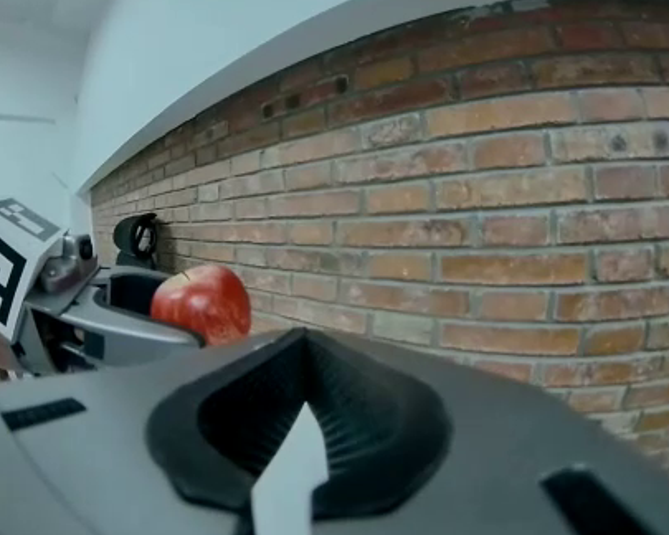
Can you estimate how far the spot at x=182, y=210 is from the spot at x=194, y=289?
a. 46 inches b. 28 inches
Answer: b.
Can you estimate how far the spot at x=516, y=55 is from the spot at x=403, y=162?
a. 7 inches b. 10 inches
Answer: b.
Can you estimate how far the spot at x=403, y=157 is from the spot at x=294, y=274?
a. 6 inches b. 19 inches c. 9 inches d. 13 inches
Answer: d.
